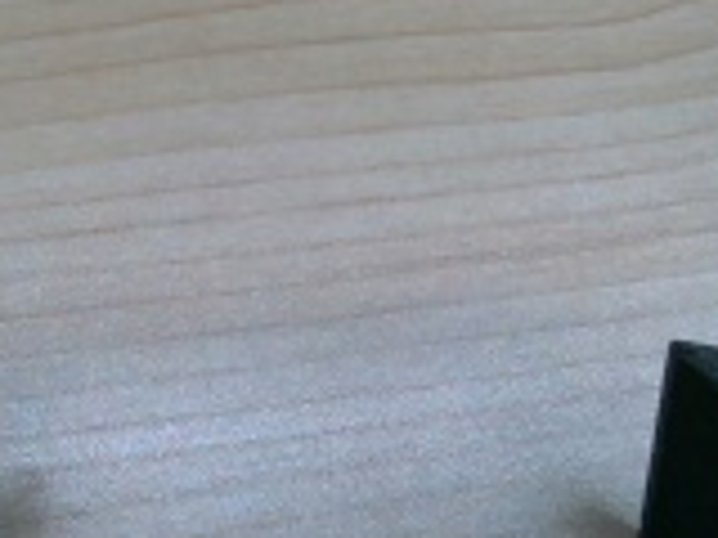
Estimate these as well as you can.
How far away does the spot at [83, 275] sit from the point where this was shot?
Roughly 0.12 m.

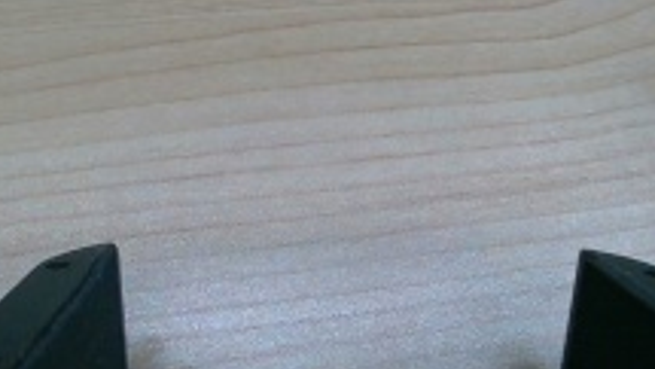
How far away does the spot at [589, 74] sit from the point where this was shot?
Roughly 0.15 m.

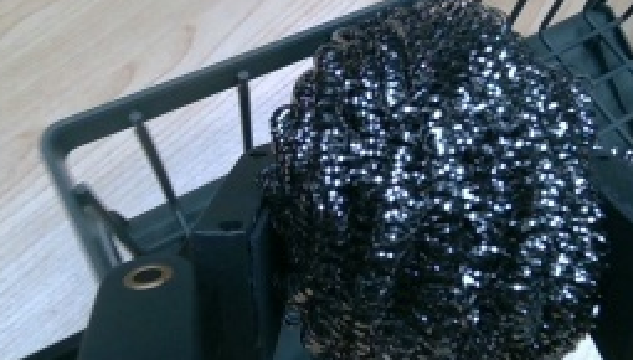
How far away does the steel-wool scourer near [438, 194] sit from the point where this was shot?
Roughly 0.07 m.

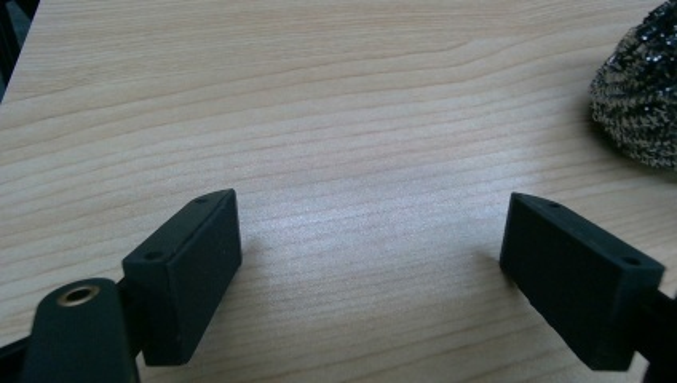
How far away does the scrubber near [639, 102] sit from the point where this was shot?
Roughly 0.10 m.

